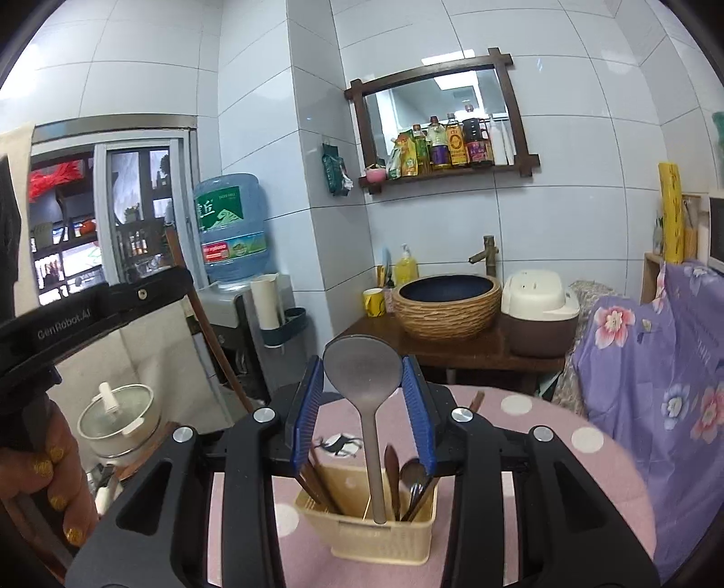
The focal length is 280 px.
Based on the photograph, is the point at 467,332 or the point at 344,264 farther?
the point at 344,264

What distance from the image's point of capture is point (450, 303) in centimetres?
76.6

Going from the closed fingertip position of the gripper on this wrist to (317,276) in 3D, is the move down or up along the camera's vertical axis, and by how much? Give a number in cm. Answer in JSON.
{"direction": "up", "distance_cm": 9.3}

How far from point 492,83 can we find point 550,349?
1035 millimetres

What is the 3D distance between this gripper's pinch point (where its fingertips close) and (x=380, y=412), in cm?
50.5

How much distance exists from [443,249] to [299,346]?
0.726 metres

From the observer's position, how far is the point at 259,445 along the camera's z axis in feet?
0.216

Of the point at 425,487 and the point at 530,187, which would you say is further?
the point at 530,187

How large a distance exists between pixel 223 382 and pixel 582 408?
1.311 meters

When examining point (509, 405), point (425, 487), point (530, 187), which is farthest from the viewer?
point (530, 187)

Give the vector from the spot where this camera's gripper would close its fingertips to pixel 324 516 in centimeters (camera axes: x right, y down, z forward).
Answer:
(-3.8, 18.2, 7.5)

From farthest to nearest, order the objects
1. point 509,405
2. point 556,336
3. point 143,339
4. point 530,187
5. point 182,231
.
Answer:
point 182,231 → point 530,187 → point 143,339 → point 556,336 → point 509,405

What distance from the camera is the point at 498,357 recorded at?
0.690 m

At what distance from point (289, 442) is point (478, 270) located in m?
1.154

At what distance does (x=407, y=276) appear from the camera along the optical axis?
1.182 meters

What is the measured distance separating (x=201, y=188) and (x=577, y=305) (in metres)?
1.233

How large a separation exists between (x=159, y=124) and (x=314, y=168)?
0.739 m

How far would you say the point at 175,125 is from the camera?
83.7cm

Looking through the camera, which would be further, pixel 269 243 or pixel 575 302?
pixel 269 243

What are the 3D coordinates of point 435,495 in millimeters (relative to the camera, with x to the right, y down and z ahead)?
(70, 198, 210)

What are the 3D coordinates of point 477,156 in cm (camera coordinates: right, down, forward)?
(41.2, -48.6, 85.5)

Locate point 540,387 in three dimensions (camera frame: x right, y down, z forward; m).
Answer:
(0.537, 0.288, 0.679)

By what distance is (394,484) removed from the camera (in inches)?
9.46

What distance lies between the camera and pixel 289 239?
1.002 metres

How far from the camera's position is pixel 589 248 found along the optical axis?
0.832m

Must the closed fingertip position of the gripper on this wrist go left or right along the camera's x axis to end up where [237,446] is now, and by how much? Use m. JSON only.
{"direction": "left", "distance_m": 0.036}

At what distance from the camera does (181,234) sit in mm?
970
